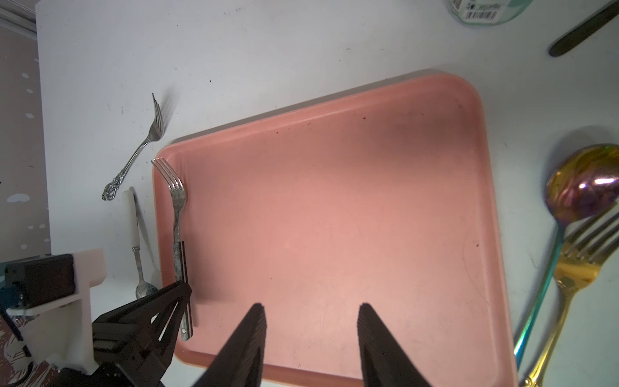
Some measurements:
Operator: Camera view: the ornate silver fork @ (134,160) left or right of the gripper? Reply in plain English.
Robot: That's left.
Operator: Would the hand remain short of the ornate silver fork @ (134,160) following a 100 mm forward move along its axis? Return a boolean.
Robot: True
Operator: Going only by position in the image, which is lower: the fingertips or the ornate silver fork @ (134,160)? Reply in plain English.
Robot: In the image, the fingertips appear lower than the ornate silver fork @ (134,160).
